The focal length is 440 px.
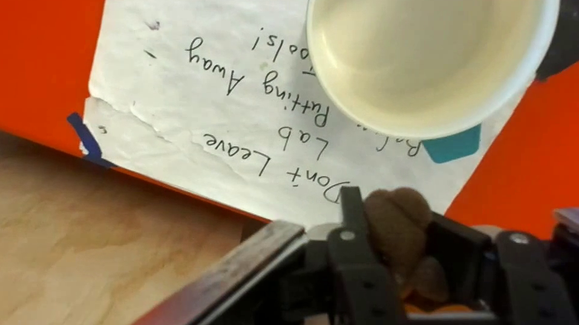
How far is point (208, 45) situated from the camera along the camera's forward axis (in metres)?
0.292

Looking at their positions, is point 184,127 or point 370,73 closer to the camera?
point 370,73

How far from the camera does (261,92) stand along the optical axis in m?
0.302

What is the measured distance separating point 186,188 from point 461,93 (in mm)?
207

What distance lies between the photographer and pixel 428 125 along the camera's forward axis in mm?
267

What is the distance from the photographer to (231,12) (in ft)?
0.924

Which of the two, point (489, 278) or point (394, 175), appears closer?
point (489, 278)

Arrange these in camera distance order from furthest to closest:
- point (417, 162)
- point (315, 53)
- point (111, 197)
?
1. point (111, 197)
2. point (417, 162)
3. point (315, 53)

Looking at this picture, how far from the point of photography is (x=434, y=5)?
0.269 meters

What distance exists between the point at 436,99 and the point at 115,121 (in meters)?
0.222

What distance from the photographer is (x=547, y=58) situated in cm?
28.1

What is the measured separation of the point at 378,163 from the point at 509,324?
239 millimetres

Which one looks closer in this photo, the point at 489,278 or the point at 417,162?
the point at 489,278

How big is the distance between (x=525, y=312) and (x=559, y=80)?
0.252 m

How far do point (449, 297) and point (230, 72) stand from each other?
8.94 inches

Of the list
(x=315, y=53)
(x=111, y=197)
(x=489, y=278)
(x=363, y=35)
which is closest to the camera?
(x=489, y=278)

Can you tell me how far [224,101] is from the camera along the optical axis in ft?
1.009

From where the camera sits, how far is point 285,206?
0.341 m

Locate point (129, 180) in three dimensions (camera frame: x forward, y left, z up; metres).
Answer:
(0.419, 0.150, -0.017)

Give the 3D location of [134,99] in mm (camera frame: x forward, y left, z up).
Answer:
(312, 108, 44)

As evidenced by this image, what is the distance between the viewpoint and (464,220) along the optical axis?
33.4 centimetres

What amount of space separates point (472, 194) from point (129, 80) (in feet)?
0.847

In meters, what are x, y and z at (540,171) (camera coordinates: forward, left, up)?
(0.314, -0.180, -0.007)
